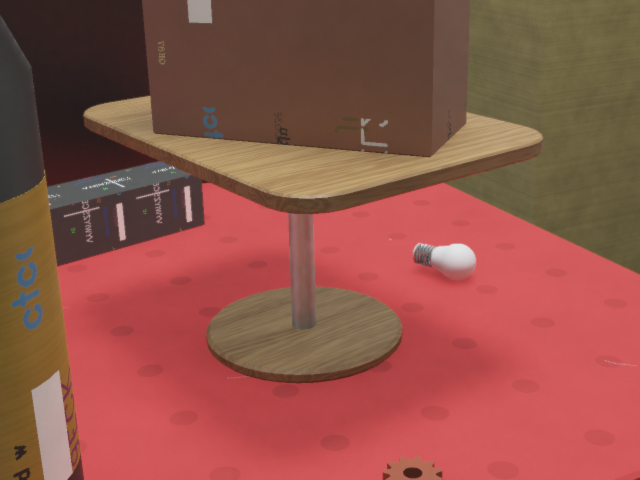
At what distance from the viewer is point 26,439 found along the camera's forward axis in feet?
1.086

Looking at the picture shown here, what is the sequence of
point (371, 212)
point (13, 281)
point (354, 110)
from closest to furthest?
1. point (13, 281)
2. point (354, 110)
3. point (371, 212)

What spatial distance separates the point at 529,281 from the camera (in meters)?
0.612

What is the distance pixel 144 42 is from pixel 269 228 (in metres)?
0.176

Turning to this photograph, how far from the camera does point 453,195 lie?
30.56 inches

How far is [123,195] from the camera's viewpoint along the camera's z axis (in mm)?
672

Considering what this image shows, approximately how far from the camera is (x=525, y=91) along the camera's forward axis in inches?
87.40

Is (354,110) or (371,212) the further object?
(371,212)

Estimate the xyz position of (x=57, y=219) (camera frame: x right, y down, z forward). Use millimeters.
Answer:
(-174, -14, 644)

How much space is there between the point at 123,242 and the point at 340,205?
12.81 inches

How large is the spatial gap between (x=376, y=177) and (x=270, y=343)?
150mm

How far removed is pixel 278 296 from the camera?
0.580 m

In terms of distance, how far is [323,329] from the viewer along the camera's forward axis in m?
0.537

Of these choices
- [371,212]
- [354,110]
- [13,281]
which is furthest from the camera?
[371,212]

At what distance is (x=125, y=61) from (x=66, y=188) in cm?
12.6

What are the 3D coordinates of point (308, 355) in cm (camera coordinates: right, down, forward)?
(-0.6, 6.0, 50.8)

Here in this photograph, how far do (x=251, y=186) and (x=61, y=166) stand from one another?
410 millimetres

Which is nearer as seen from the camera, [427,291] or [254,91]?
[254,91]

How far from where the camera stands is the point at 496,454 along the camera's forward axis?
433 mm

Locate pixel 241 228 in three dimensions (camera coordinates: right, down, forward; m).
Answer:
(-0.058, -0.008, 0.716)

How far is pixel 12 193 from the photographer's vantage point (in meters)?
0.307

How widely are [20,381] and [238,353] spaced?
0.197m
